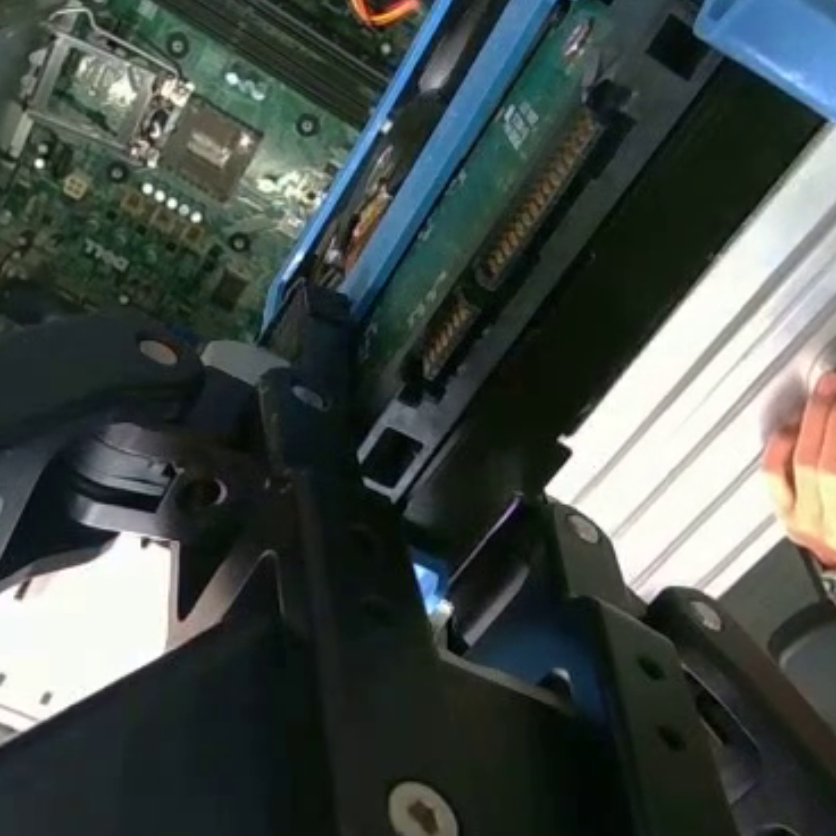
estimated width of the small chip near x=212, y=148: 4 centimeters
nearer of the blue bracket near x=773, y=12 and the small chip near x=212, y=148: the blue bracket
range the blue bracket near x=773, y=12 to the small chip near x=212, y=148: 40 centimeters
